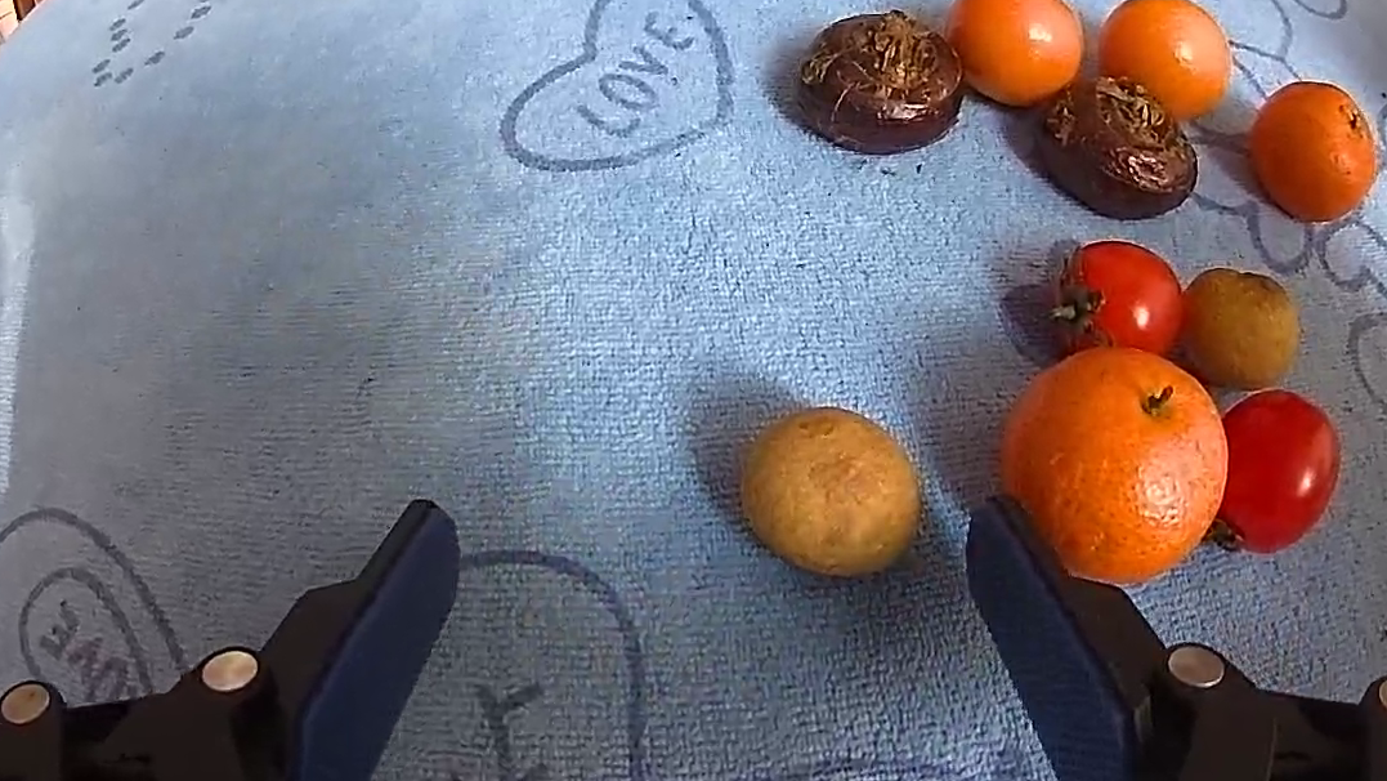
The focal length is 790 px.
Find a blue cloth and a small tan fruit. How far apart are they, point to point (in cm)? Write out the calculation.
Blue cloth: at (301, 227), depth ≈ 16.9 cm
Small tan fruit: at (831, 489), depth ≈ 11.0 cm
Offset in the image plane ≈ 12.2 cm
Depth offset = 16.9 − 11.0 = 5.9 cm
Total distance = √(offset in the image plane² + depth offset²) = √(12.2² + 5.9²) = 13.6 cm
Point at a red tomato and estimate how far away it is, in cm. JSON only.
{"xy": [1282, 442], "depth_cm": 11.0}
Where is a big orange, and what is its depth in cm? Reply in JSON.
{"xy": [1117, 447], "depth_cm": 10.4}
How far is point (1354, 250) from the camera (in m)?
0.166
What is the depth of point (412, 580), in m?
0.096
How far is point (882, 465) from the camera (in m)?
0.113
